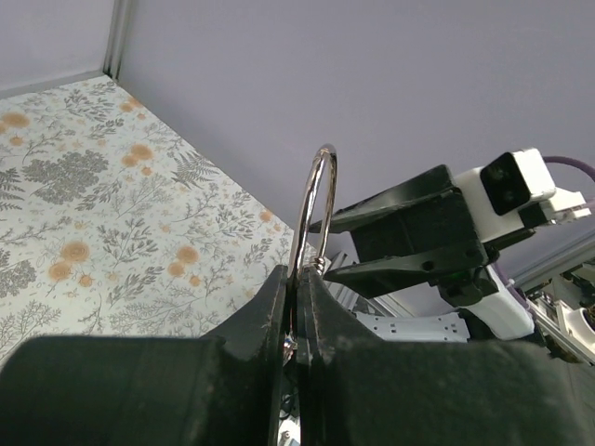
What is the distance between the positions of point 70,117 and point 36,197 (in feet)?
0.727

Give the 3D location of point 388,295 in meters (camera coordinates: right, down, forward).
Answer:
(0.221, 0.170, 0.904)

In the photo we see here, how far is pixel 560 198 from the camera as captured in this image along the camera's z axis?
262 millimetres

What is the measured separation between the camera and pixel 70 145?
692 millimetres

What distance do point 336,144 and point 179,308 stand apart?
44.9 centimetres

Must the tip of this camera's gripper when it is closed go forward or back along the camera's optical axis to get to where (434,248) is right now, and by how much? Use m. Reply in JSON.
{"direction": "forward", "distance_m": 0.131}

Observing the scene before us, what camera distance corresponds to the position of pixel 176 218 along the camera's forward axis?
2.355 ft

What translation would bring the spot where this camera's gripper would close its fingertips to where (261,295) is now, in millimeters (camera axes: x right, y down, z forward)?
(-7, 1, -44)

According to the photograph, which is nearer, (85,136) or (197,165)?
(85,136)

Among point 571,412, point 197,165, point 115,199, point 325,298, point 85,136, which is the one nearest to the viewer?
point 571,412

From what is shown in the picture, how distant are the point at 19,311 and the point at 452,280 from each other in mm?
565

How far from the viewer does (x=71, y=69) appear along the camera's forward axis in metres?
0.806

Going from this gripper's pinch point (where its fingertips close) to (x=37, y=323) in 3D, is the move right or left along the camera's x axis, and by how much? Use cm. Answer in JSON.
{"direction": "left", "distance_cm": 36.0}

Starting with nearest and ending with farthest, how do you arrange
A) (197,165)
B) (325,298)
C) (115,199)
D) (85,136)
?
(325,298)
(115,199)
(85,136)
(197,165)

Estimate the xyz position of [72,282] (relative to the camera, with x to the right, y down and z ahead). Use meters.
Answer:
(-0.350, 0.084, 0.550)

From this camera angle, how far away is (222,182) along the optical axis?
0.845 m

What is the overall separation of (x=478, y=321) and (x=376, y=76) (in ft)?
1.530

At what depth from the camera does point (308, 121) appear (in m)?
0.768

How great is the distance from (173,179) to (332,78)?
39.0 cm

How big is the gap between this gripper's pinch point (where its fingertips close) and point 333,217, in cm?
13.0

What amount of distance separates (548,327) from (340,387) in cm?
147.2

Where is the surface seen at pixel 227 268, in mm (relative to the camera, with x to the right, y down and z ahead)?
(-142, 78, 711)

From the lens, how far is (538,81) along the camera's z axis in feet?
1.871

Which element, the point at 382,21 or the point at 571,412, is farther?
the point at 382,21

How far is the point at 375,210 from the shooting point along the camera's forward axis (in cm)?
27.9

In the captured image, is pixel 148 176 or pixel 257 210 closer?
pixel 148 176

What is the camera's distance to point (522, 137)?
0.621 m
